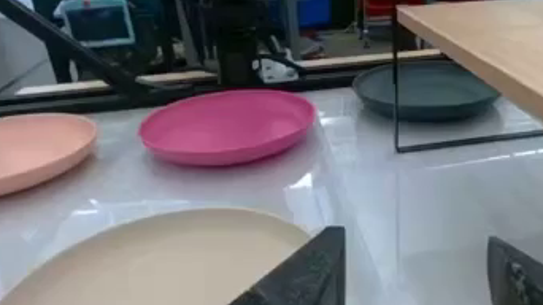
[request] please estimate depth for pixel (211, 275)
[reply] 37.6 cm
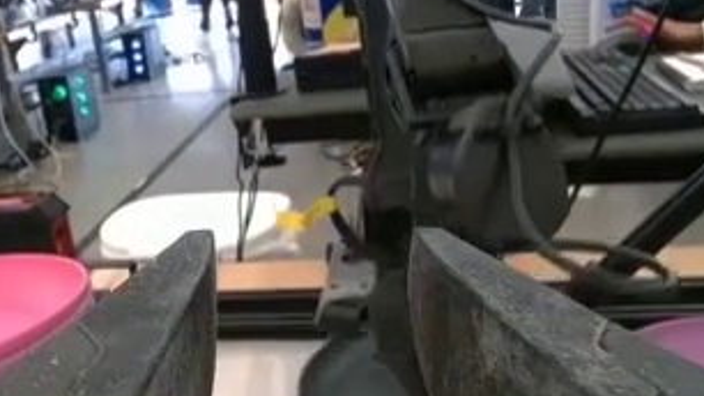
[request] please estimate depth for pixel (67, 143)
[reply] 446.8 cm
